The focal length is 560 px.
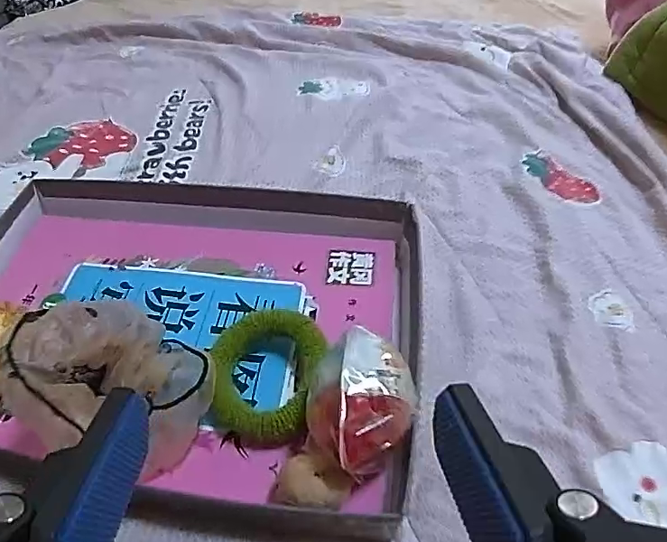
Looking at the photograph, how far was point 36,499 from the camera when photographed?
74mm

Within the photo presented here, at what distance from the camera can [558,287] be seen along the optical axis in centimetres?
35.9

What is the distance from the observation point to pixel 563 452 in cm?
27.0

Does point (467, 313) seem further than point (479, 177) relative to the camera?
No

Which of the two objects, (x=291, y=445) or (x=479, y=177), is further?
(x=479, y=177)

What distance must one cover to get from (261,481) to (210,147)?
1.051 feet

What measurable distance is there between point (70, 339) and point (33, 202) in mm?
220

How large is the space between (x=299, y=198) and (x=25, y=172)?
0.274 metres

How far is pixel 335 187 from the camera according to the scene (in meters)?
0.441

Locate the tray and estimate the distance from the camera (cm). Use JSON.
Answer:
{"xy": [404, 246], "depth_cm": 37.6}

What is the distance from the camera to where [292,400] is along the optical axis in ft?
0.902

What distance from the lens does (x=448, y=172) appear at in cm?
45.6

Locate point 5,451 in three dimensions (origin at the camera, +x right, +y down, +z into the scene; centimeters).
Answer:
(-16.1, 9.1, 23.0)

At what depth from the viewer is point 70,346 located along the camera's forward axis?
230 mm

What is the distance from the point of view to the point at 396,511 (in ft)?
0.769

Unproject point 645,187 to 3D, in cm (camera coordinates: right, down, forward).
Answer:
(27.9, -7.1, 43.4)

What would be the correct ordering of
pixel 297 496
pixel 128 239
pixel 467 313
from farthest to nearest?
pixel 128 239, pixel 467 313, pixel 297 496

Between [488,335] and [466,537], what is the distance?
0.435ft
